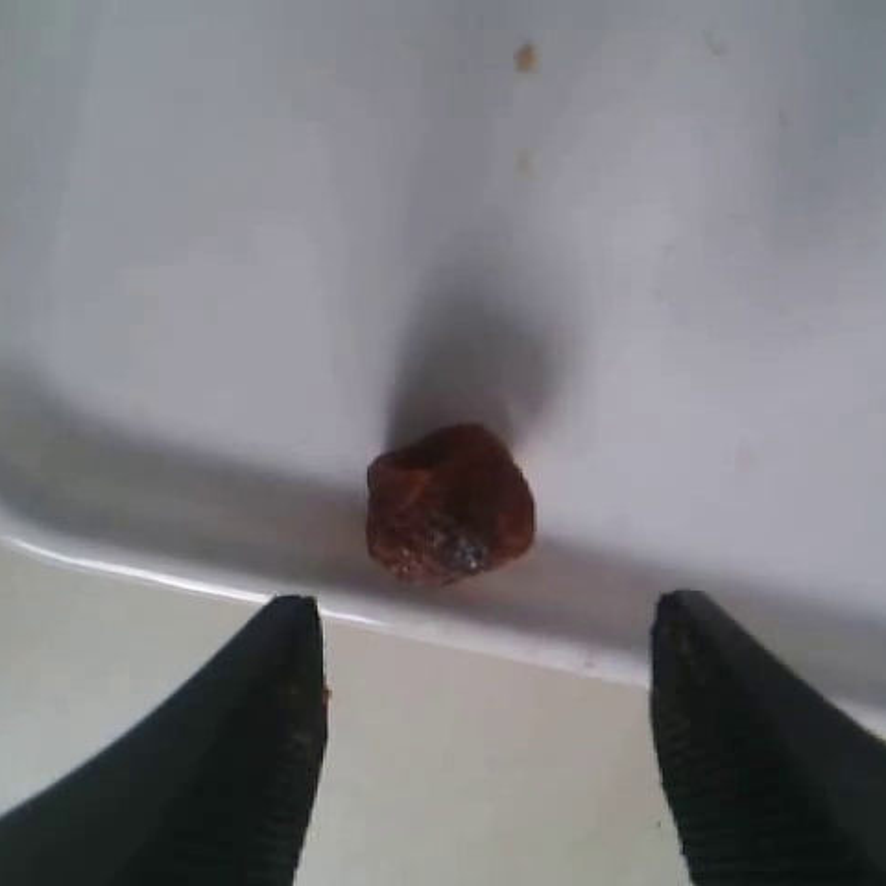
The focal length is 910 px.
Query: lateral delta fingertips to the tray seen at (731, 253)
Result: Just about 38 millimeters to the right.
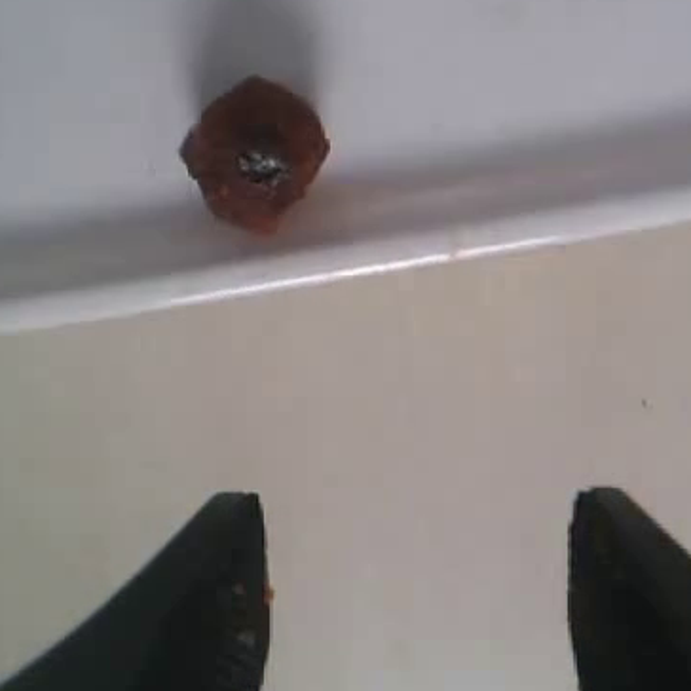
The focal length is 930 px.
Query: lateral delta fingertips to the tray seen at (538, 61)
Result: Just about 23 millimeters to the right.
